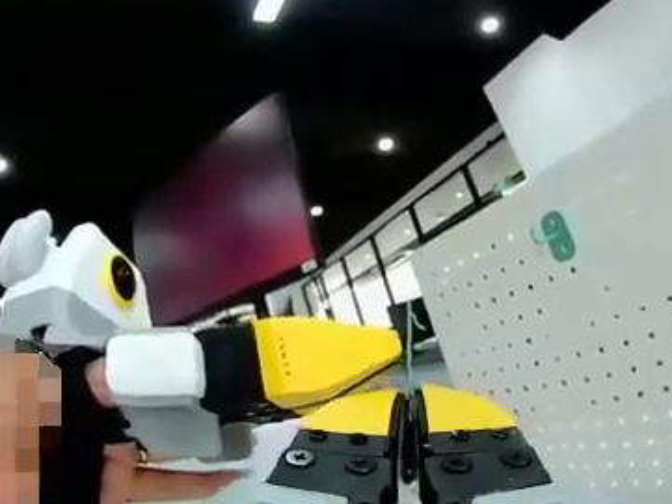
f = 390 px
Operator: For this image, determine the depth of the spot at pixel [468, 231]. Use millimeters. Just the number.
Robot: 399
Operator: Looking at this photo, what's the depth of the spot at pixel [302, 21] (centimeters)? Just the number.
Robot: 228.3
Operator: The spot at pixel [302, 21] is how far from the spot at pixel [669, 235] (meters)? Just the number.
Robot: 2.607
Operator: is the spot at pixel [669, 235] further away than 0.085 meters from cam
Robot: yes
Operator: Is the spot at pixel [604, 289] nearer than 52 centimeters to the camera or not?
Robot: yes
